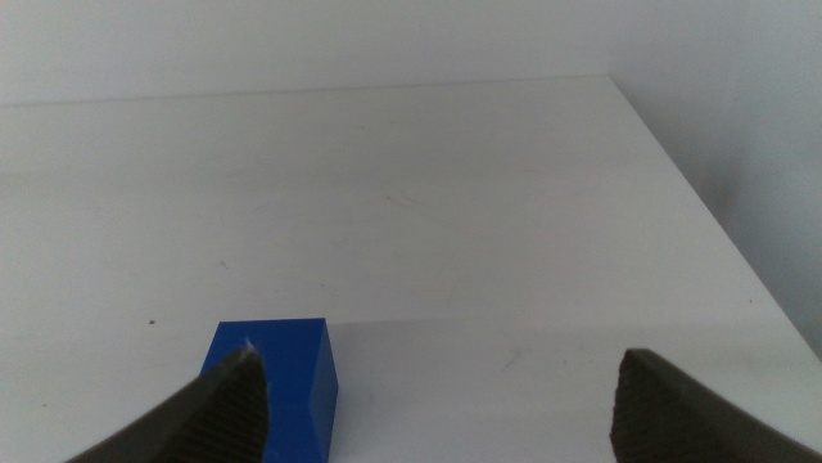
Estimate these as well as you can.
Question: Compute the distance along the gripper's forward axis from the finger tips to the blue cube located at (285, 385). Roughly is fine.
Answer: Along the tool axis, the blue cube located at (285, 385) sits beyond the tool tip by 11 cm.

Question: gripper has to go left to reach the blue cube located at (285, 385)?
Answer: Yep

